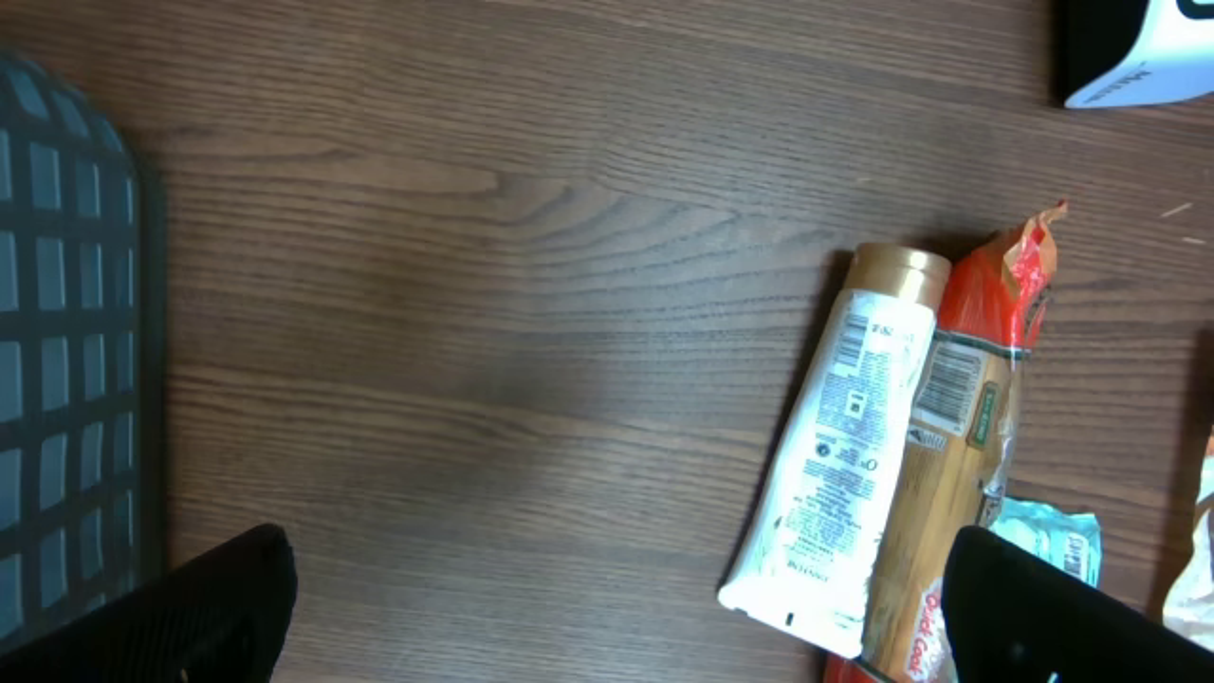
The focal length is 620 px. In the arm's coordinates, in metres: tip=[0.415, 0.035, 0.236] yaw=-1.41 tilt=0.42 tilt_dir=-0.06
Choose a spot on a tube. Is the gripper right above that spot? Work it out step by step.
Tube: at (793, 585)
Where the gripper would land: (564, 385)
Error right in the picture ≈ 0.123 m
Error up in the picture ≈ -0.106 m
Picture right, in the arm's axes = (cos(yaw), sin(yaw)) = (cos(-1.41), sin(-1.41)) = (0.160, -0.987)
Picture up, in the arm's axes = (-sin(yaw), cos(yaw)) = (0.987, 0.160)
Move = error right × picture right + error up × picture up = 0.123 × (0.160, -0.987) + (-0.106) × (0.987, 0.160) = (-0.085, -0.138) m
Target = tip + move = (0.415, 0.035) + (-0.085, -0.138) = (0.330, -0.103) m
Distance to move = √((-0.085)² + (-0.138)²) = 0.162 m
Lined up (within 0.02 m)? 0.162 ≥ 0.02, so no
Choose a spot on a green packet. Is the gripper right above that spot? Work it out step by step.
Green packet: at (1055, 534)
Where the gripper would land: (564, 385)
Error right in the picture ≈ 0.280 m
Error up in the picture ≈ -0.084 m
Picture right, in the arm's axes = (cos(yaw), sin(yaw)) = (cos(-1.41), sin(-1.41)) = (0.160, -0.987)
Picture up, in the arm's axes = (-sin(yaw), cos(yaw)) = (0.987, 0.160)
Move = error right × picture right + error up × picture up = 0.280 × (0.160, -0.987) + (-0.084) × (0.987, 0.160) = (-0.038, -0.290) m
Target = tip + move = (0.415, 0.035) + (-0.038, -0.290) = (0.377, -0.255) m
Distance to move = √((-0.038)² + (-0.290)²) = 0.292 m
Lined up (within 0.02 m)? 0.292 ≥ 0.02, so no
